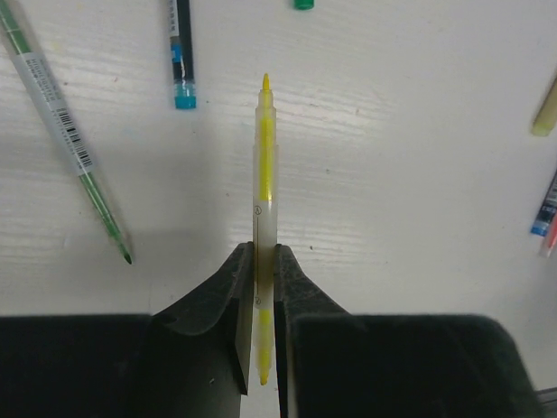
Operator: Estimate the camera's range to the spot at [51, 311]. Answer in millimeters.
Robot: ~159mm
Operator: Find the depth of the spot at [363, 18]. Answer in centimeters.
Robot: ~18.7cm
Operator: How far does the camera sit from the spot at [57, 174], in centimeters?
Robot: ~14.9cm
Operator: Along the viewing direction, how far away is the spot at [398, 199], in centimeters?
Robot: ~22.0cm
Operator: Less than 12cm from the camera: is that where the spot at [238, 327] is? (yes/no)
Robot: yes
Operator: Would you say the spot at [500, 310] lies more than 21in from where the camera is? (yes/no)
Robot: no
